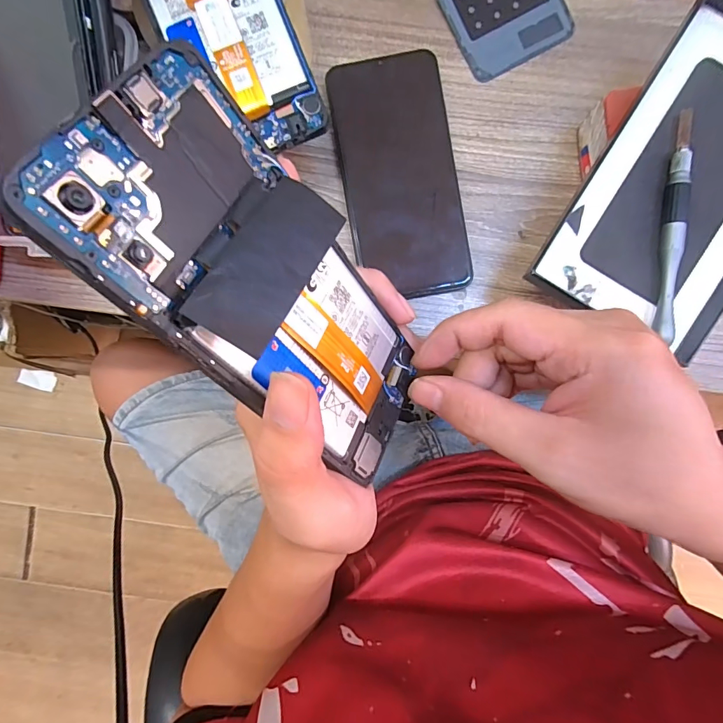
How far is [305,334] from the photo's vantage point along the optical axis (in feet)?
0.521

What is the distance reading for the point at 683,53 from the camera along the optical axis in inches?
9.56

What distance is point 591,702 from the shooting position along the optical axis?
201 millimetres

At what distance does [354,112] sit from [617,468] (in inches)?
10.31

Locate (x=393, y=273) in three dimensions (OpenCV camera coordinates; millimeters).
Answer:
(22, -59, 287)

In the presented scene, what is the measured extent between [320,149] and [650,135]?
0.664ft

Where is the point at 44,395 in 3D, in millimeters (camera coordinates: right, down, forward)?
(-801, 86, 1077)

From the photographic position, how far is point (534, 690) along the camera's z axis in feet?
0.702

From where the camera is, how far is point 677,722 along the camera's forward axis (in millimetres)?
185

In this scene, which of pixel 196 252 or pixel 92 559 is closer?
pixel 196 252

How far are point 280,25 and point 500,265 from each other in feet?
0.642

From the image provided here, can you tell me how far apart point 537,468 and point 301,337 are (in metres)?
0.110

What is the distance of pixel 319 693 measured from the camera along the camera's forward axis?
23.5 cm

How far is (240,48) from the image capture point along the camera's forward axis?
0.237 m

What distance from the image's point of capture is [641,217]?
248 mm

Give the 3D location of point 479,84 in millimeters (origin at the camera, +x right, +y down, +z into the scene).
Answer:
(81, -191, 294)

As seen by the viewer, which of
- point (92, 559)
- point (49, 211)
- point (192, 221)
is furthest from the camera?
point (92, 559)

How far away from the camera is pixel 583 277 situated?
252 mm

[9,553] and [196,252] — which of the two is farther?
[9,553]

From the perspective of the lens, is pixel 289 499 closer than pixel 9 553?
Yes

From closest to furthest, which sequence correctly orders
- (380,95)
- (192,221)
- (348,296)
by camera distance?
(192,221), (348,296), (380,95)

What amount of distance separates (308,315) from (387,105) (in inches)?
7.99

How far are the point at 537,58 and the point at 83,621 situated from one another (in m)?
1.416
